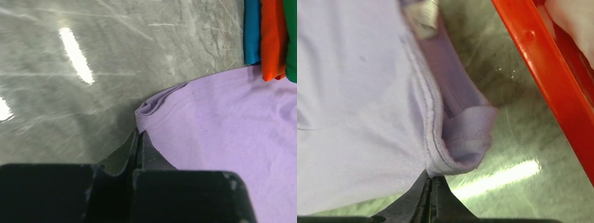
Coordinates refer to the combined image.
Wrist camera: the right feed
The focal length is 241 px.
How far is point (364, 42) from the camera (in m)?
0.23
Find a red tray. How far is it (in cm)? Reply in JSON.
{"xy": [559, 104], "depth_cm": 10.4}
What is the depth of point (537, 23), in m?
0.10
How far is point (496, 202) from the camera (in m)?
0.22
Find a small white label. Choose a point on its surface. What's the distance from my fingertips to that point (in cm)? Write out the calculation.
Where the fingertips would meet: pixel (432, 175), depth ~ 14.9 cm
Small white label: pixel (423, 17), depth ~ 18.9 cm
Forward = object depth - fingertip depth = 18.9 - 14.9 = 4.0 cm
Right of the fingertips ~ -0.9 cm
Down from the fingertips ~ -12.0 cm
Distance = sqrt(forward**2 + right**2 + down**2) = sqrt(4.0**2 + (-0.9)**2 + (-12.0)**2) = 12.7 cm
